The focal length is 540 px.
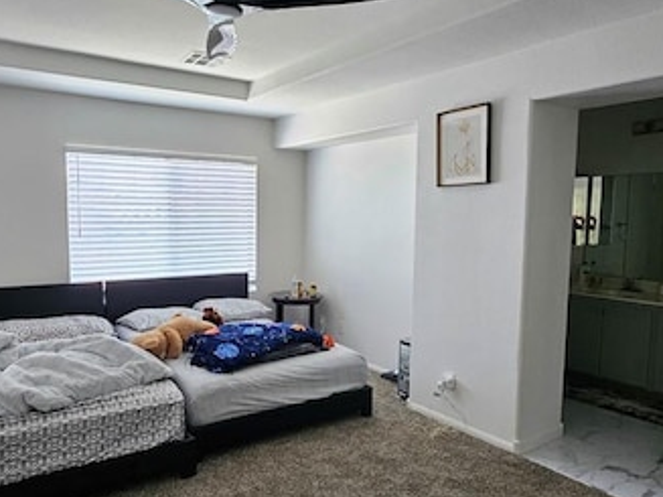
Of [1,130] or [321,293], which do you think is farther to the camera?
[321,293]

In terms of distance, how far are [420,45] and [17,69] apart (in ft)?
8.40

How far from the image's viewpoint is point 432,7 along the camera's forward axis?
292 centimetres

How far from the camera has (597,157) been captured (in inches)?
183

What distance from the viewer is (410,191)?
453 centimetres

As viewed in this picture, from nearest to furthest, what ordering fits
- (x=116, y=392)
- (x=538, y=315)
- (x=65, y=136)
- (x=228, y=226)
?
(x=116, y=392) → (x=538, y=315) → (x=65, y=136) → (x=228, y=226)

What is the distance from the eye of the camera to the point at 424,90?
3780 millimetres

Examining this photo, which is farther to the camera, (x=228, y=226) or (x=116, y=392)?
(x=228, y=226)

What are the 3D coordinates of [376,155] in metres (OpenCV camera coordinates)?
(0.36, -0.81, 4.83)

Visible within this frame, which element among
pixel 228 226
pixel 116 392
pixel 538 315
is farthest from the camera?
pixel 228 226

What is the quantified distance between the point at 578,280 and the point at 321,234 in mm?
2333

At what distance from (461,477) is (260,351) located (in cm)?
138

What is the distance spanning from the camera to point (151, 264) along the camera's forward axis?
469 cm

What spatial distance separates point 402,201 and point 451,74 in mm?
1240

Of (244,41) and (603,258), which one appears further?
(603,258)

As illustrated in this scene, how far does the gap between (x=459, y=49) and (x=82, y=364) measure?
8.98 feet

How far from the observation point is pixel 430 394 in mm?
3827

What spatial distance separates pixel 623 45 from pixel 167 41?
2.51 meters

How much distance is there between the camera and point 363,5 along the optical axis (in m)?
2.87

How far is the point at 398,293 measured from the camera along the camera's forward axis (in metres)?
4.67

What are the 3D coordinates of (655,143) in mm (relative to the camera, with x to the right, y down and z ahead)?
(2385, -775, 4326)

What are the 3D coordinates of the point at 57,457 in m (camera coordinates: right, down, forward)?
(-1.30, 0.99, 2.41)

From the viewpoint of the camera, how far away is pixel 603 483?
299 cm
